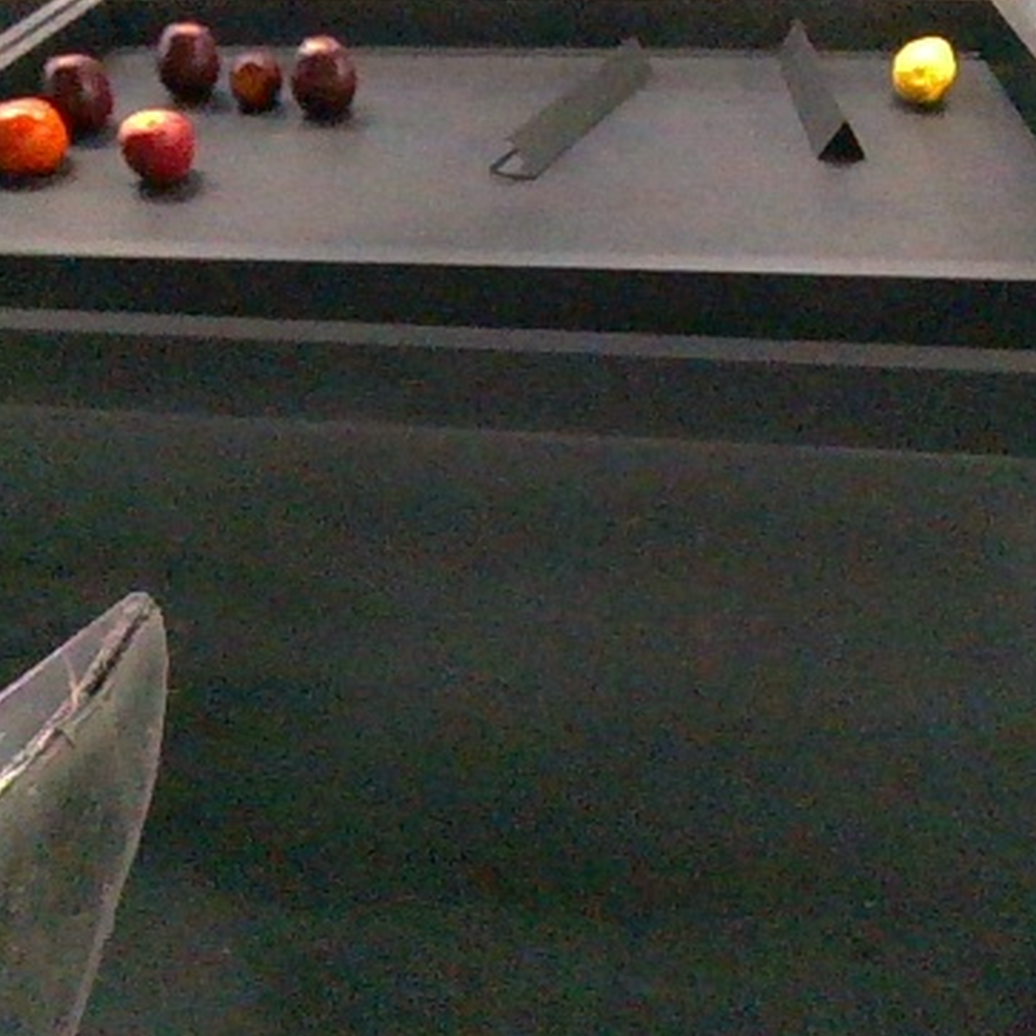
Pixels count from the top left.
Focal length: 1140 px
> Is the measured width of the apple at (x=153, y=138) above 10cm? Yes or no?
No.
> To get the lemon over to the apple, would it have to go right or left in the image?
Left.
